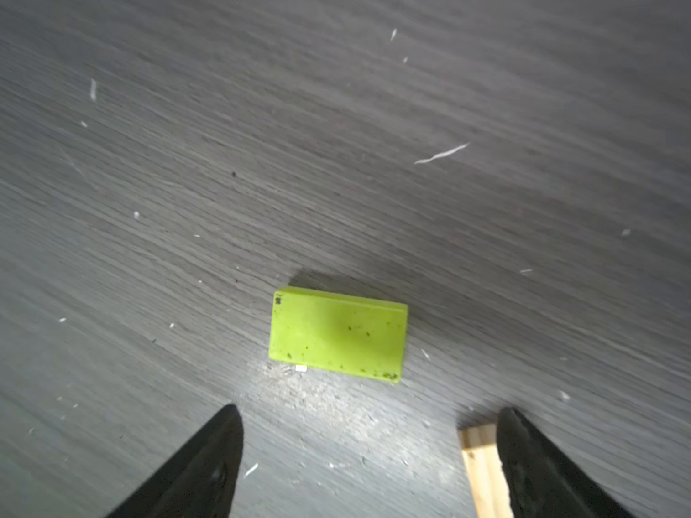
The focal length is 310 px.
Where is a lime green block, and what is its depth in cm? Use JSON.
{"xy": [338, 332], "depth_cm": 13.1}
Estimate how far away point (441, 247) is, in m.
0.138
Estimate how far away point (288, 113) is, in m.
0.147
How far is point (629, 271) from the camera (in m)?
0.126
